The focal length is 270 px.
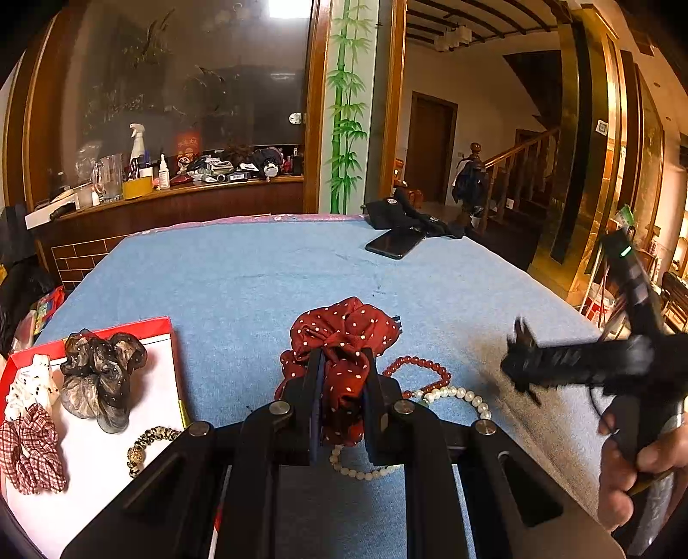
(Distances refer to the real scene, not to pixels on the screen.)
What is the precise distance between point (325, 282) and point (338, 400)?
291 mm

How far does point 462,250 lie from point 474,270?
0.319 feet

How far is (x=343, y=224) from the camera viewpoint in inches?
24.79

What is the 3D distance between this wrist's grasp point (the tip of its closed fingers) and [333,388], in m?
0.033

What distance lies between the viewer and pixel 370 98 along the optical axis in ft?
2.567

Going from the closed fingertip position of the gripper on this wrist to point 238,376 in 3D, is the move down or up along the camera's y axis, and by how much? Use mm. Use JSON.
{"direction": "down", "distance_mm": 47}

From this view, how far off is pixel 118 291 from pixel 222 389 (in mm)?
284

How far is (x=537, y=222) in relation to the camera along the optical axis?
2199 millimetres

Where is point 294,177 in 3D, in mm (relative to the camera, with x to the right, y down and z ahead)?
(-143, -334, 745)

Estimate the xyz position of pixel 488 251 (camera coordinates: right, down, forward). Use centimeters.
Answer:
(35.5, -8.7, 56.7)

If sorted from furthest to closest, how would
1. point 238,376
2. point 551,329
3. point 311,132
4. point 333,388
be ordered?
1. point 311,132
2. point 551,329
3. point 238,376
4. point 333,388

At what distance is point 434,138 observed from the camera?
4.029 meters

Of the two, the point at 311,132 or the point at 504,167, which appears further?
the point at 504,167

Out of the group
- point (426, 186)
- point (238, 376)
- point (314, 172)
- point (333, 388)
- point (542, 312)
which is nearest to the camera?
point (333, 388)

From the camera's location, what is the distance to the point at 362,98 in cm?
77.7

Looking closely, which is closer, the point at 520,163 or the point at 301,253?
the point at 301,253

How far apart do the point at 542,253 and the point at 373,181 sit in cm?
155.6

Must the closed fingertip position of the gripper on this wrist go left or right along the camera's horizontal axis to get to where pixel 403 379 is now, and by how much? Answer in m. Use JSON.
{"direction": "right", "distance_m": 0.058}

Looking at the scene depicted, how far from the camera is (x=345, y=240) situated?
0.536 m

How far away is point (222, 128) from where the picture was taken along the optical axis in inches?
28.22

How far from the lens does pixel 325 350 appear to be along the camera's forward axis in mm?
115

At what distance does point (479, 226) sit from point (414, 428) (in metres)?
3.146

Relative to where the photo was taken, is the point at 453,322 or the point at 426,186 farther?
the point at 426,186

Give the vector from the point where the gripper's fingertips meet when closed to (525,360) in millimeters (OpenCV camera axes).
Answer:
(133, 18, 22)

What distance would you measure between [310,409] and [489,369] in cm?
24.3

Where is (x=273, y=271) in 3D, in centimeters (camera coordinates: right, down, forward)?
(-10.5, -2.5, 39.6)

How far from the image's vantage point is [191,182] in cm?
71.7
